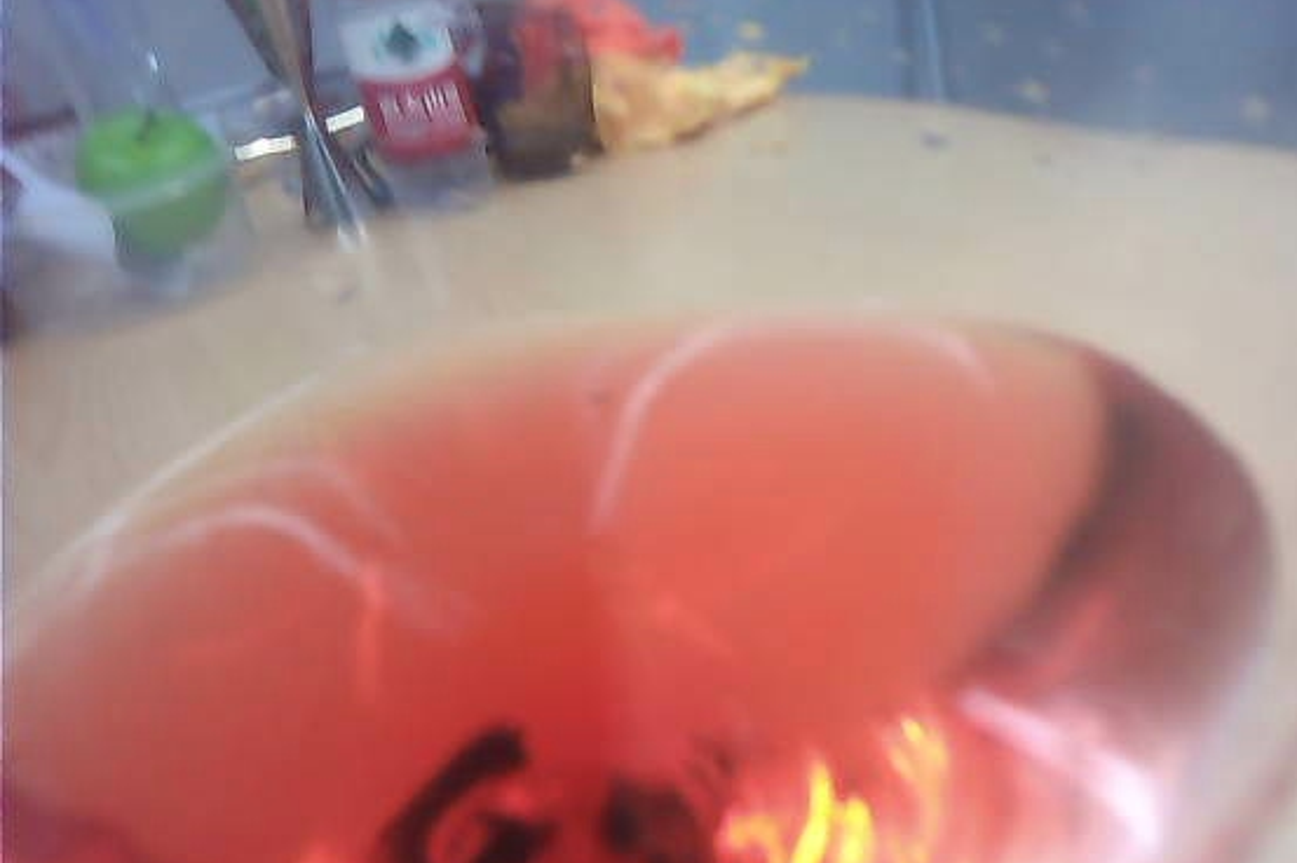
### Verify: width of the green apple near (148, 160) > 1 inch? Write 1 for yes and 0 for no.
1

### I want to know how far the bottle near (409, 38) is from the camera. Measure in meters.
0.689

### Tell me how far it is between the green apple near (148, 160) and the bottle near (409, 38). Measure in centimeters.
17.8

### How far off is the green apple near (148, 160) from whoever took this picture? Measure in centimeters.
62.4

